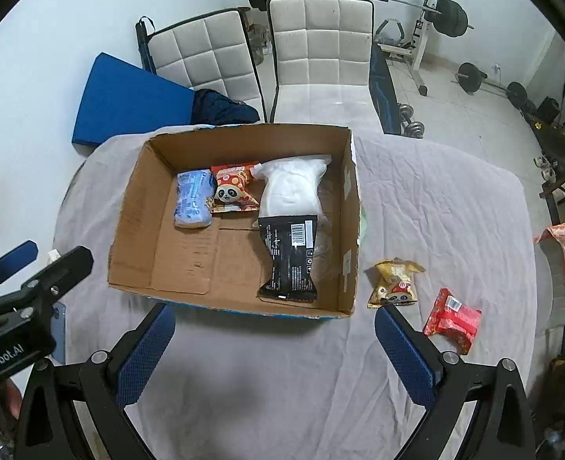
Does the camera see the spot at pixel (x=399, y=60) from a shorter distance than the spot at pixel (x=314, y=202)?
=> No
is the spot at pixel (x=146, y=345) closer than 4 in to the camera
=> Yes
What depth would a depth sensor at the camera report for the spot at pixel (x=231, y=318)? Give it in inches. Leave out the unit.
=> 13.3
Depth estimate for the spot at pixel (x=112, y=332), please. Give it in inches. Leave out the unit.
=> 13.3
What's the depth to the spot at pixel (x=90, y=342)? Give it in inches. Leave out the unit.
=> 13.0
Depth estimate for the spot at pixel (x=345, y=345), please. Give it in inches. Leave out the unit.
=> 12.3
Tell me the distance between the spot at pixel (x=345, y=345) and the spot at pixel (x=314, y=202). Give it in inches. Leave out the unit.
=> 8.2
